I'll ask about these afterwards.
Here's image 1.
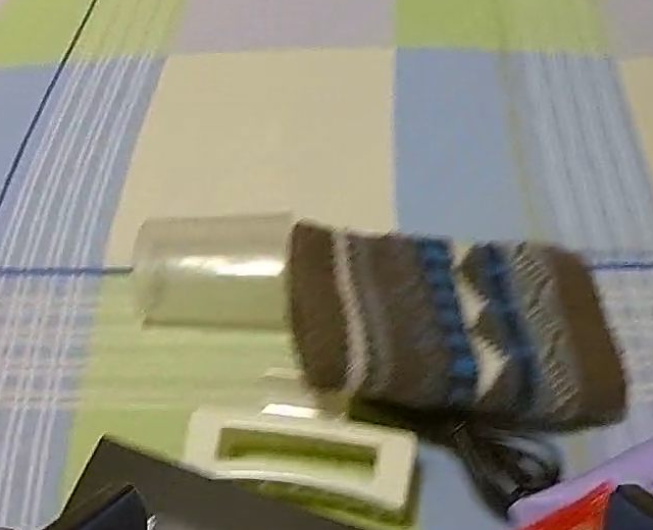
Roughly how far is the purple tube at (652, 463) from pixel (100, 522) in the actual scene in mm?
~222mm
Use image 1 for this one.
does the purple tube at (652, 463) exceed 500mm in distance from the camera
no
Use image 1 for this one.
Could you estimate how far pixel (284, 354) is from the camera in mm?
~334mm
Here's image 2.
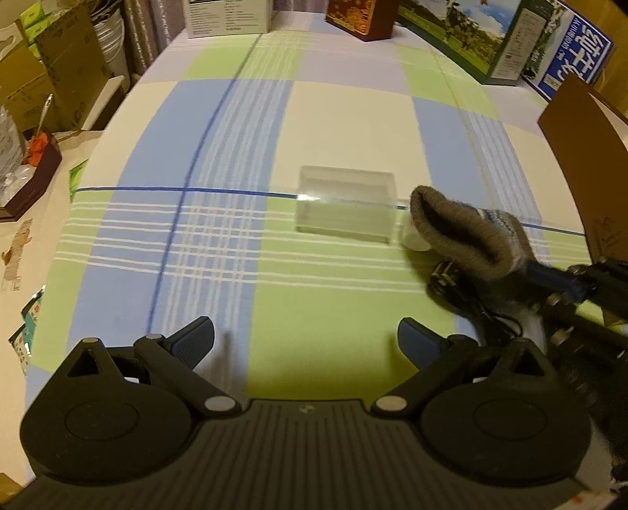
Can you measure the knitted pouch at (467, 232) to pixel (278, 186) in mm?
~147mm
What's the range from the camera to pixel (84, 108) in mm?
~707mm
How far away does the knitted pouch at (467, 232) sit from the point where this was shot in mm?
~155mm
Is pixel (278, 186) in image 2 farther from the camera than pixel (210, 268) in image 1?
no
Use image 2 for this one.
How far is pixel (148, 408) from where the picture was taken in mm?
~52mm
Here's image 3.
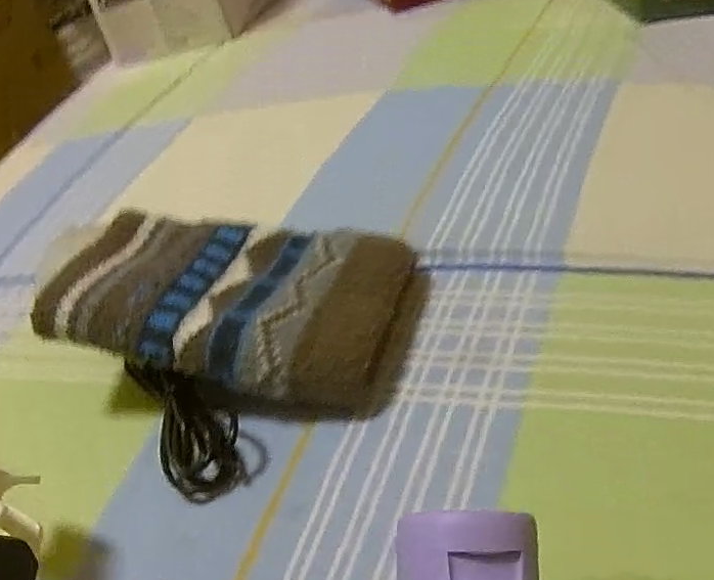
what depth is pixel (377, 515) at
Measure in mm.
~230mm
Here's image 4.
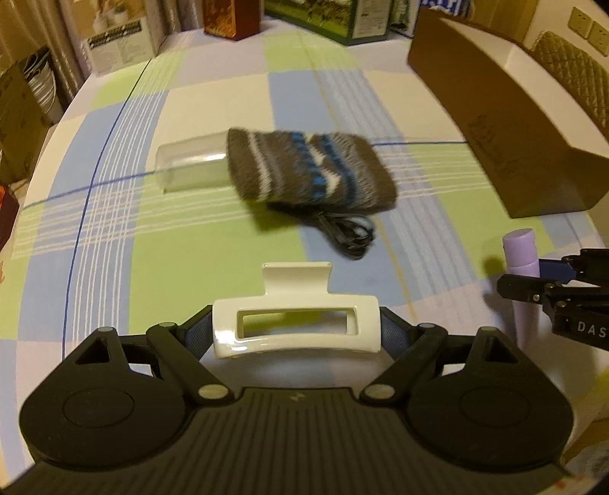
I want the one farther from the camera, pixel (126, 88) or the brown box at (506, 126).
pixel (126, 88)
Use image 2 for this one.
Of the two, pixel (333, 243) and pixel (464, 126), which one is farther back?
pixel (464, 126)
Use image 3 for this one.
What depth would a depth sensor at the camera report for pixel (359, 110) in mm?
~462mm
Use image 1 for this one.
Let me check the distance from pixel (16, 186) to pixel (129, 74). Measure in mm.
~104mm
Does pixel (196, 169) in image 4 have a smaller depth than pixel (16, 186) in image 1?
yes
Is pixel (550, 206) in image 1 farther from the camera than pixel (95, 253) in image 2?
yes
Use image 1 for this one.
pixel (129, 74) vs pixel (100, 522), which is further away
pixel (129, 74)
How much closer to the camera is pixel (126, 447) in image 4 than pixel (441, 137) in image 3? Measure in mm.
372mm
